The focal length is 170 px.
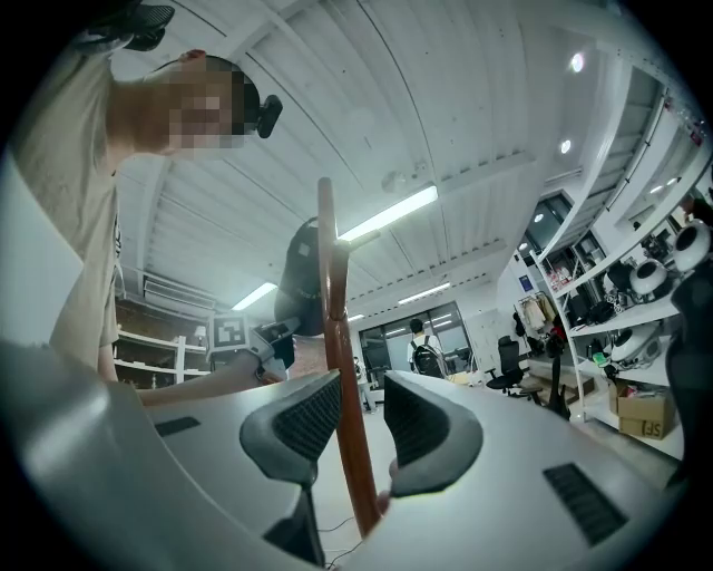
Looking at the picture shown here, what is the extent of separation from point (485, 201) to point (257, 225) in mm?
2894

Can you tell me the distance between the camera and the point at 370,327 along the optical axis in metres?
5.477

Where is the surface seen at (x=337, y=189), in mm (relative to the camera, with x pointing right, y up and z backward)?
(-247, 959, -1492)

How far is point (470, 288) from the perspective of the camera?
4.444 meters

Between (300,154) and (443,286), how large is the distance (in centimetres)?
328.7

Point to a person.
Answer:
(426, 355)

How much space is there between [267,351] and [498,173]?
2.291 metres

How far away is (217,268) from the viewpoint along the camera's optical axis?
2071mm

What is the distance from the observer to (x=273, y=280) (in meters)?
2.659

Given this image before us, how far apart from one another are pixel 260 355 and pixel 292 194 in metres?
1.653

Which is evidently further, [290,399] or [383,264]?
[383,264]

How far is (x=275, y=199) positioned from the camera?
1.432 m

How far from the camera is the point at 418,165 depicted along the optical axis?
136.2 cm

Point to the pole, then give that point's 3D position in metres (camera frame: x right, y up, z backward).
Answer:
[347, 379], at (-0.017, -0.102, -0.171)

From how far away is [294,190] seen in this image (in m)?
1.406

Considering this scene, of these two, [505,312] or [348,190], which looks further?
[505,312]

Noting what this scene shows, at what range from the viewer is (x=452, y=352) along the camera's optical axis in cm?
438.4

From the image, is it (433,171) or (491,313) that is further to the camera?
(491,313)

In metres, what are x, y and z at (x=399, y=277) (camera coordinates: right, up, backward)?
(0.756, 0.204, -3.364)
